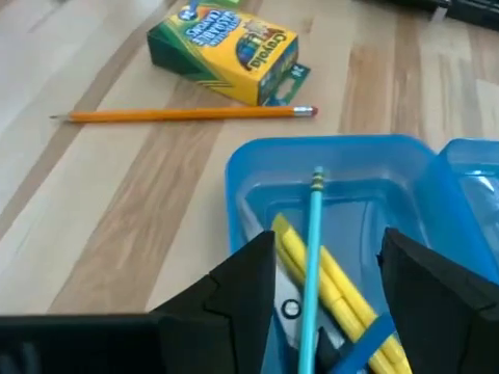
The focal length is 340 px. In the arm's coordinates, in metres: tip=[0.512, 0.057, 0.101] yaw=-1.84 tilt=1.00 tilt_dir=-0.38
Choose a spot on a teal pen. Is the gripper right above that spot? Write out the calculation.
Teal pen: pixel (314, 244)
Spot straight below the gripper: (285, 321)
Gap right in the picture ≈ 0.015 m
Gap up in the picture ≈ 0.040 m
Picture right, in the arm's axes = (cos(yaw), sin(yaw)) = (cos(-1.84), sin(-1.84)) = (-0.266, -0.964)
Picture up, in the arm's axes = (-sin(yaw), cos(yaw)) = (0.964, -0.266)
Move = gap right * picture right + gap up * picture up = 0.015 * (-0.266, -0.964) + 0.040 * (0.964, -0.266) = (0.035, -0.025) m
New position = tip + move = (0.512, 0.057) + (0.035, -0.025) = (0.547, 0.032) m
Distance to move = sqrt(0.035^2 + (-0.025)^2) = 0.043 m
Lined up (within 0.02 m)? 0.043 >= 0.02, so no
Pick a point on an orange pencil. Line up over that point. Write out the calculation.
Orange pencil: pixel (187, 114)
Spot straight below the gripper: (285, 321)
Gap right in the picture ≈ -0.078 m
Gap up in the picture ≈ 0.146 m
Picture right, in the arm's axes = (cos(yaw), sin(yaw)) = (cos(-1.84), sin(-1.84)) = (-0.266, -0.964)
Picture up, in the arm's axes = (-sin(yaw), cos(yaw)) = (0.964, -0.266)
Move = gap right * picture right + gap up * picture up = -0.078 * (-0.266, -0.964) + 0.146 * (0.964, -0.266) = (0.161, 0.036) m
New position = tip + move = (0.512, 0.057) + (0.161, 0.036) = (0.673, 0.093) m
Distance to move = sqrt(0.161^2 + 0.036^2) = 0.165 m
Lined up to begin with (within 0.02 m)? 0.165 >= 0.02, so no
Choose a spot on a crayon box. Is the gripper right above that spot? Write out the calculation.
Crayon box: pixel (226, 38)
Spot straight below the gripper: (285, 321)
Gap right in the picture ≈ -0.057 m
Gap up in the picture ≈ 0.205 m
Picture right, in the arm's axes = (cos(yaw), sin(yaw)) = (cos(-1.84), sin(-1.84)) = (-0.266, -0.964)
Picture up, in the arm's axes = (-sin(yaw), cos(yaw)) = (0.964, -0.266)
Move = gap right * picture right + gap up * picture up = -0.057 * (-0.266, -0.964) + 0.205 * (0.964, -0.266) = (0.213, 0.000) m
New position = tip + move = (0.512, 0.057) + (0.213, 0.000) = (0.725, 0.057) m
Distance to move = sqrt(0.213^2 + 0.000^2) = 0.213 m
Lined up (within 0.02 m)? 0.213 >= 0.02, so no
